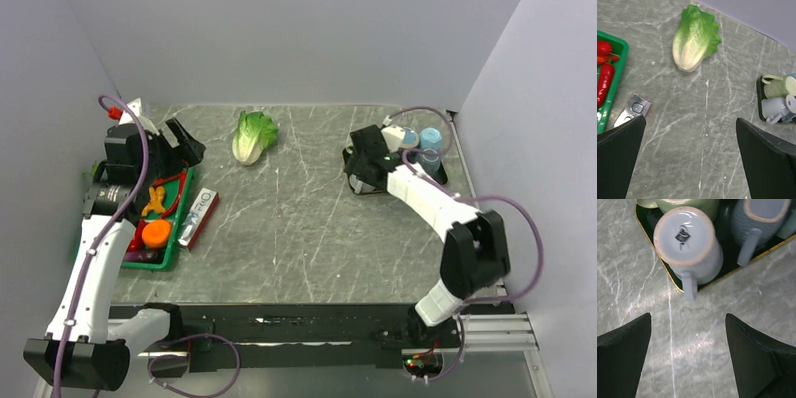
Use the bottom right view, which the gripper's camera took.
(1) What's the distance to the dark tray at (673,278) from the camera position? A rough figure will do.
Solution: I'd estimate 27 cm.
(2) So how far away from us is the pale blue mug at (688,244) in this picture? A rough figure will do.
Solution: It's about 18 cm away.
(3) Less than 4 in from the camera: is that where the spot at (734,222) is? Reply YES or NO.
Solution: NO.
